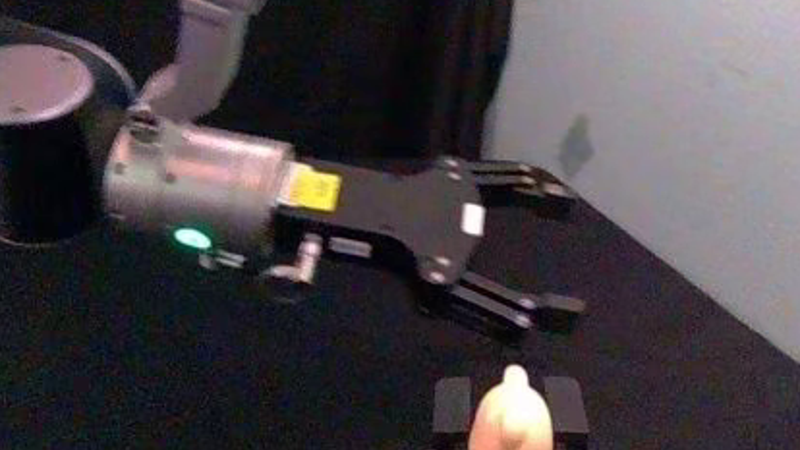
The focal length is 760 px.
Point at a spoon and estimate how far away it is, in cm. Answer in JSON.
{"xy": [509, 431], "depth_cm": 13.5}
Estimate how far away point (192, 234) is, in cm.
35.3
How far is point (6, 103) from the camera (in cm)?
32.3
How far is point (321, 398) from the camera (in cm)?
45.2
